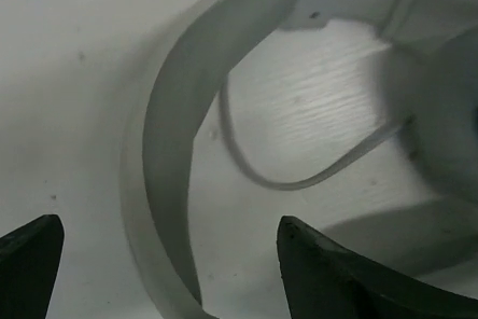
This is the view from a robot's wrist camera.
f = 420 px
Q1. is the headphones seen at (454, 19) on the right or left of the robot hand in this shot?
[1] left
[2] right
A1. 2

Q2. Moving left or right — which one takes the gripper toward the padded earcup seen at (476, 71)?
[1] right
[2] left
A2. 1

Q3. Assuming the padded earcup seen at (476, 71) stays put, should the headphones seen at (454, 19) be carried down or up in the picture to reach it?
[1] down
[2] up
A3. 1

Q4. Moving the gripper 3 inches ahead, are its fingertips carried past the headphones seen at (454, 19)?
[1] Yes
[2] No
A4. 2

